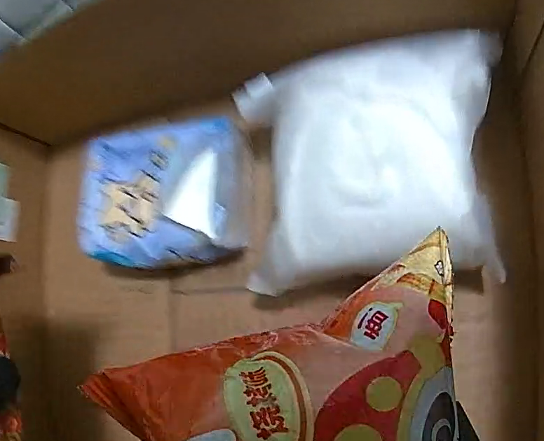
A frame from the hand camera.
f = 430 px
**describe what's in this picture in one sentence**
An orange snack bag is in the foreground above an open cardboard box holding a white soft pack and a blue packet.

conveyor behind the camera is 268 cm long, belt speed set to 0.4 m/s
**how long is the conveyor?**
268 cm

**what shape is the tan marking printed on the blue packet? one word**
Star

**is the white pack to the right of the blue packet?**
Yes, the white pack is to the right of the blue packet.

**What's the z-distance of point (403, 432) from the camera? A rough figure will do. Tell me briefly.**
7 cm, roughly.

